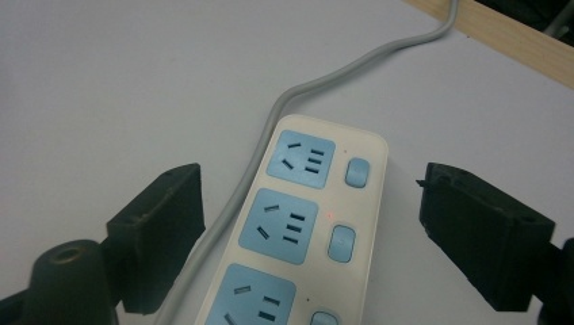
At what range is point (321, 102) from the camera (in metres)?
0.23

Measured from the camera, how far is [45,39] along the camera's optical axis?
0.28 m

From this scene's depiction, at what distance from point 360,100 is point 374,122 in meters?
0.02

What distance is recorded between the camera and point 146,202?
0.239 feet

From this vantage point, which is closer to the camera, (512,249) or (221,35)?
(512,249)

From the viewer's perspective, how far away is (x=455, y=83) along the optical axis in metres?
0.24

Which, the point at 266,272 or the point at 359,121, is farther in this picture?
the point at 359,121

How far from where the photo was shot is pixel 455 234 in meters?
0.08

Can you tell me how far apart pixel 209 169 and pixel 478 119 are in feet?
0.66

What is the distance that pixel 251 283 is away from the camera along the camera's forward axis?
13.5 cm

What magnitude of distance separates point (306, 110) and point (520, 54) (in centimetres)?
20.4

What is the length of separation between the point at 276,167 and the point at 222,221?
4.7cm

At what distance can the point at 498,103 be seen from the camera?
22.9 centimetres

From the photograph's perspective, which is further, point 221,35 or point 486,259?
point 221,35

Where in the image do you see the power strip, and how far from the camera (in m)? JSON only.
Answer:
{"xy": [307, 224], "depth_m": 0.150}

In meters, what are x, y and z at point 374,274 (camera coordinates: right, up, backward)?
(0.049, -0.063, -0.164)

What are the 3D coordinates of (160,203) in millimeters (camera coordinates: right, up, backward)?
(-31, -10, -73)

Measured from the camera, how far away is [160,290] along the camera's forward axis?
0.07 metres
